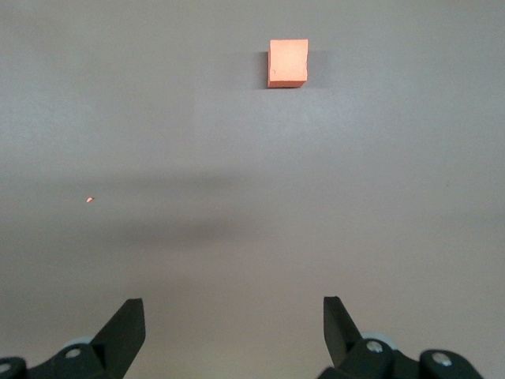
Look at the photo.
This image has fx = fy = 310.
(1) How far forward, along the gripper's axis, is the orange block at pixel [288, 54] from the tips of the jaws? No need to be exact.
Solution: The orange block at pixel [288, 54]: 36 centimetres.
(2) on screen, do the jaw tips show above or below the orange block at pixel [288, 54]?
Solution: The jaw tips appear below the orange block at pixel [288, 54] in the photo.
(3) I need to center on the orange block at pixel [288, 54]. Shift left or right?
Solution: Right, no doubt.
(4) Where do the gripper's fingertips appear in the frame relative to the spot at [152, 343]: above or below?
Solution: In the frame, the gripper's fingertips are above the spot at [152, 343].
